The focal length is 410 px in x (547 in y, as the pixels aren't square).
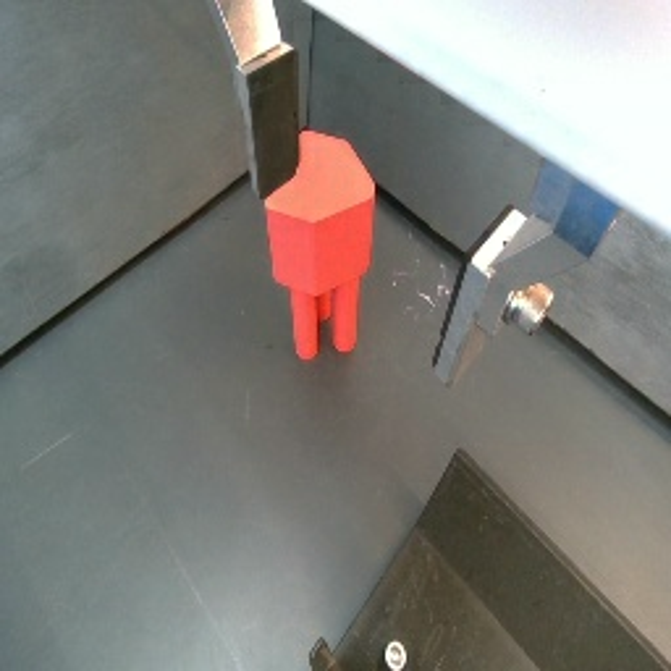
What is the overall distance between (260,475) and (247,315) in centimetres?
9.3

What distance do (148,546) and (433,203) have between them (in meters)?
0.265

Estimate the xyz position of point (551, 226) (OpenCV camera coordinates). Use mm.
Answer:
(52, -20, 95)

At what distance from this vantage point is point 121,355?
0.283 m

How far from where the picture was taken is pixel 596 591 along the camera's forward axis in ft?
0.591

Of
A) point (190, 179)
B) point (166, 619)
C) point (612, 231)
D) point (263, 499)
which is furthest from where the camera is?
point (190, 179)

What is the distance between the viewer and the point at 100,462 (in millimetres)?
247

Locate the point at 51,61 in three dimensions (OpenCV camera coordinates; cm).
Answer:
(-19.1, -14.3, 28.0)

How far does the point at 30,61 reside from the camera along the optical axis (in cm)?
27.4

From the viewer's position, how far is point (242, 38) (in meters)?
0.136

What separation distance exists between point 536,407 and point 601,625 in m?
0.106

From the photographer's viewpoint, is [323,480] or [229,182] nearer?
[323,480]

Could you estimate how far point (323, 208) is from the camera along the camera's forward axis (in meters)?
0.199

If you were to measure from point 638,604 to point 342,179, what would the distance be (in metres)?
0.224

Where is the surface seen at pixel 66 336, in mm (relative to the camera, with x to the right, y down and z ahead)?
(-186, -1, 291)

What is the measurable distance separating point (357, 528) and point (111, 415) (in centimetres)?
16.5

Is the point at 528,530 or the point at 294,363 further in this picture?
the point at 294,363

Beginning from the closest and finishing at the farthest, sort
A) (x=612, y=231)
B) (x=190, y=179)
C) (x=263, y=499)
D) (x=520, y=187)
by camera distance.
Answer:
(x=263, y=499) < (x=612, y=231) < (x=520, y=187) < (x=190, y=179)

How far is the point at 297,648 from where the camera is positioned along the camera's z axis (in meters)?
0.203

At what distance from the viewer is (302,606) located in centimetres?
21.1

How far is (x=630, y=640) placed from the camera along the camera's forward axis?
0.564ft

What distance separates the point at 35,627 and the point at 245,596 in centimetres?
10.6
